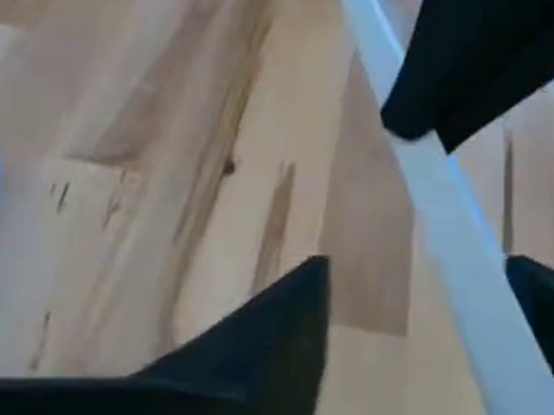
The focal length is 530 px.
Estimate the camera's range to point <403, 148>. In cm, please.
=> 10.4 centimeters
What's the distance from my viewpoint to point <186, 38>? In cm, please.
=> 31.4 centimeters
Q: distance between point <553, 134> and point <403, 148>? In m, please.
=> 0.242 meters
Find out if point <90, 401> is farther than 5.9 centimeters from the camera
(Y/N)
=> N
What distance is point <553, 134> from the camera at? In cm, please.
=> 29.8 centimeters
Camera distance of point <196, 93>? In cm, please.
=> 29.0 centimeters
